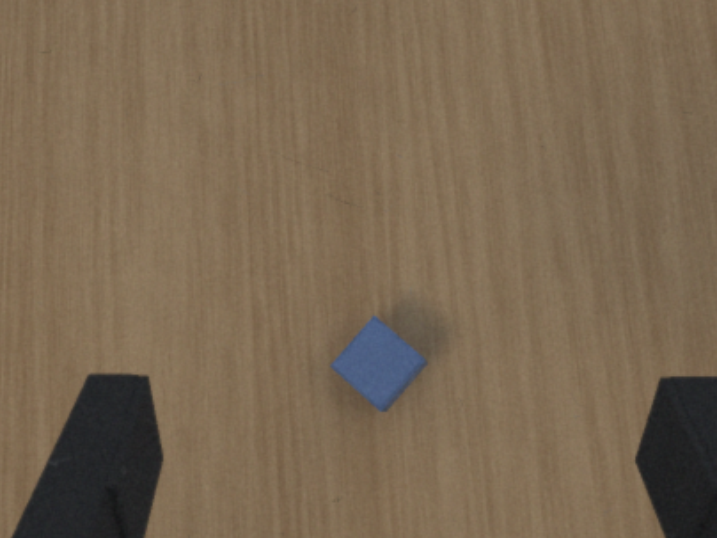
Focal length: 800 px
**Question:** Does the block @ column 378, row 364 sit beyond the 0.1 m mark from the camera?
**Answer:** yes

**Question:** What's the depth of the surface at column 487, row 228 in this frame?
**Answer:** about 0.335 m

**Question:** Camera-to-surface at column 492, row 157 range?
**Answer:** about 0.340 m

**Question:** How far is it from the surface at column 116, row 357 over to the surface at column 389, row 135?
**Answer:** about 0.153 m

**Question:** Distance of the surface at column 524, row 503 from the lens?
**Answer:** about 0.314 m

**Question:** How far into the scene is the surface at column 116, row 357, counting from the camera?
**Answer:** about 0.344 m

